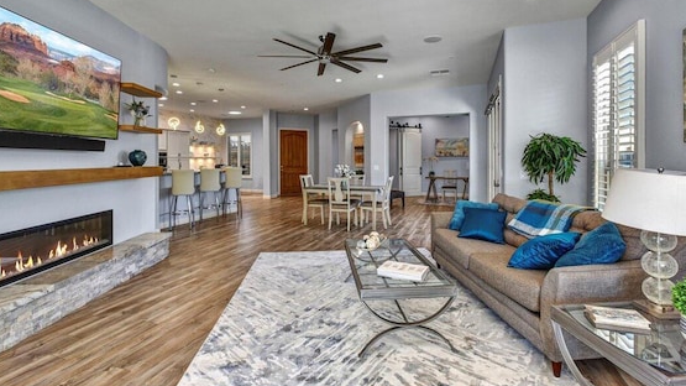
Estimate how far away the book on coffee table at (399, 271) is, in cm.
233.4
